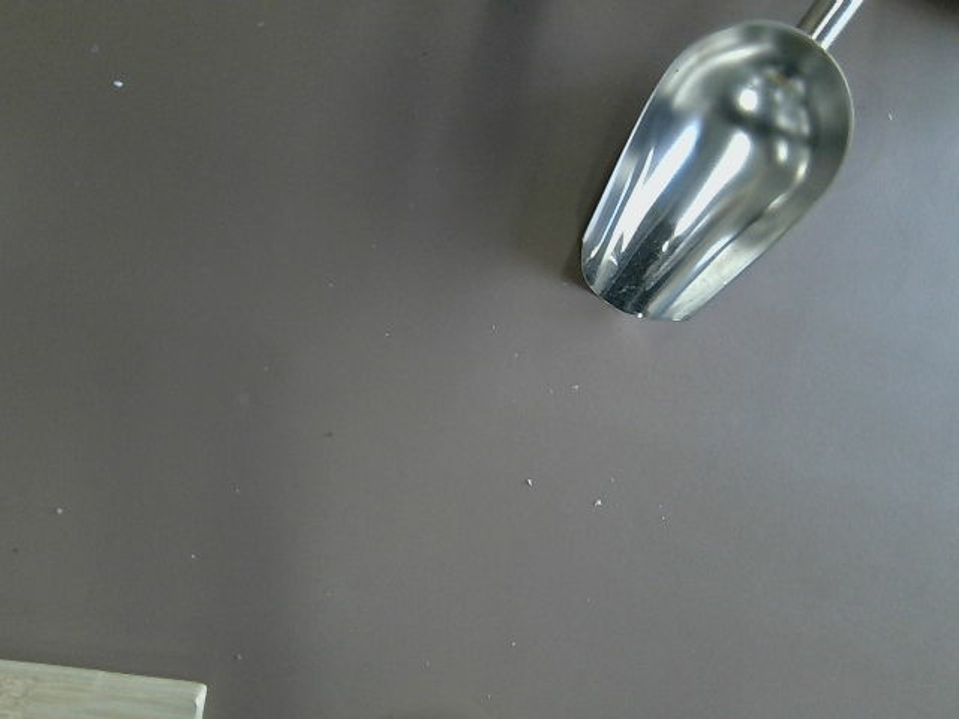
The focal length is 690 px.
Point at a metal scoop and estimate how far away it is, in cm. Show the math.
Pixel: (737, 143)
Endpoints: (647, 105), (818, 196)
Apparent size = √((818 − 647)² + (196 − 105)²) = 194 px
Physical size ≈ 9.4 cm
Distance = focal length × physical size / apparent size = 690 × 9.4 / 194 = 33.4 cm
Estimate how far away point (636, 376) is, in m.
0.368
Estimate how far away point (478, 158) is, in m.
0.347
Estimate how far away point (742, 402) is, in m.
0.378
